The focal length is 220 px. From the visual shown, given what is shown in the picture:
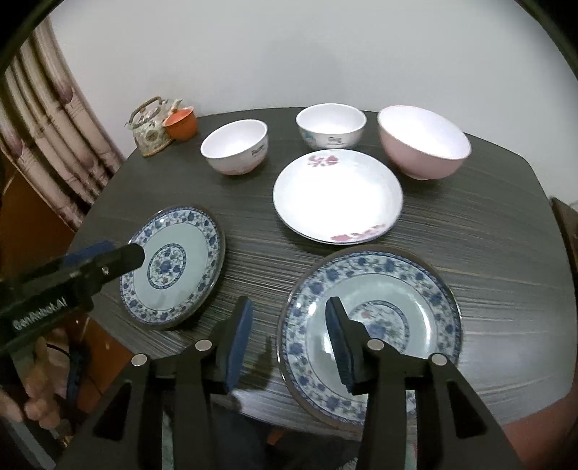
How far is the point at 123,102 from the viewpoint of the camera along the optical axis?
49.4 cm

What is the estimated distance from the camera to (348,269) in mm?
231

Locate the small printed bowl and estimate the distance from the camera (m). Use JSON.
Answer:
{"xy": [331, 125], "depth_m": 0.355}

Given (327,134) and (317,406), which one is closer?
(317,406)

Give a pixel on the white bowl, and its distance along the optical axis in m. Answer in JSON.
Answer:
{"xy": [235, 146], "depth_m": 0.366}

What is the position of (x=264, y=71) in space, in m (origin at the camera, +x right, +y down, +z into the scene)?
(-0.058, -0.397, 0.393)

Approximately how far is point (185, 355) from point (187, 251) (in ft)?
0.791

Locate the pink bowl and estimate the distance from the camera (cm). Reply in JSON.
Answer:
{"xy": [423, 141], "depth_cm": 29.8}

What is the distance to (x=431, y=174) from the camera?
9.72 inches

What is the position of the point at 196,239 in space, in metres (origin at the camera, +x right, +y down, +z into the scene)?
(-0.130, -0.008, 0.291)

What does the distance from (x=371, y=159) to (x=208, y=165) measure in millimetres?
292

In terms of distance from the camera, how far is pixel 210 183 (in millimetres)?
357

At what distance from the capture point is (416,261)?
214 mm

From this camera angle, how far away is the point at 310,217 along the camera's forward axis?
28.1 cm

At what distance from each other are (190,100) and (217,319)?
588mm

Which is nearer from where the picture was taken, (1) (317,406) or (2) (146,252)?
(1) (317,406)

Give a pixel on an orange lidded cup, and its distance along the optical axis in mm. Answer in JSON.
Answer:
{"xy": [181, 123], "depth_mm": 412}

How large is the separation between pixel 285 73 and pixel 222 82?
0.165 meters

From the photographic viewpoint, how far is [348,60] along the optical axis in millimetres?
329

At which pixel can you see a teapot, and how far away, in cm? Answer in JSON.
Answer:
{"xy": [150, 127], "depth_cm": 41.6}

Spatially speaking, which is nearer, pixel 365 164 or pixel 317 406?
pixel 317 406

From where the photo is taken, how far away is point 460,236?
9.45 inches

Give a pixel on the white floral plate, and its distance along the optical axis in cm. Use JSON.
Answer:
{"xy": [338, 195], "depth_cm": 29.3}
